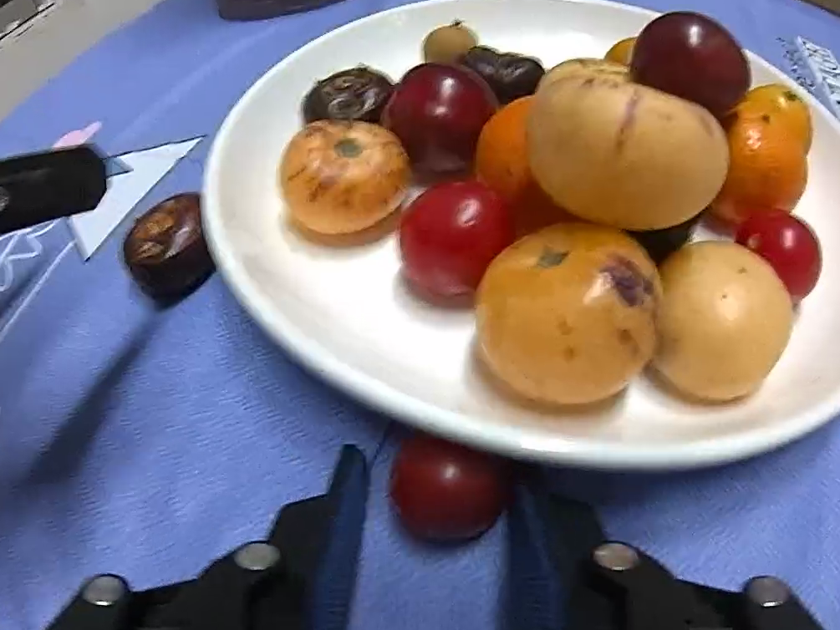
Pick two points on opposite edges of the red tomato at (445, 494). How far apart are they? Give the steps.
Actual size ≈ 2.6 cm
Endpoints: (390, 478), (502, 512)
Size in pixels = √((502 − 390)² + (512 − 478)²) = 117 px
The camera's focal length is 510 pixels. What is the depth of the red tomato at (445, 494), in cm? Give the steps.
Depth = focal length × actual size / size in pixels = 510 × 2.6 / 117 = 11.3 cm
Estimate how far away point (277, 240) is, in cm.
15.6
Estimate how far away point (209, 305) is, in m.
0.167
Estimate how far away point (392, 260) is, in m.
0.159
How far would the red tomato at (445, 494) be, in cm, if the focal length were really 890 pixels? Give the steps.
Depth = focal length × actual size / size in pixels = 890 × 2.6 / 117 = 19.8 cm
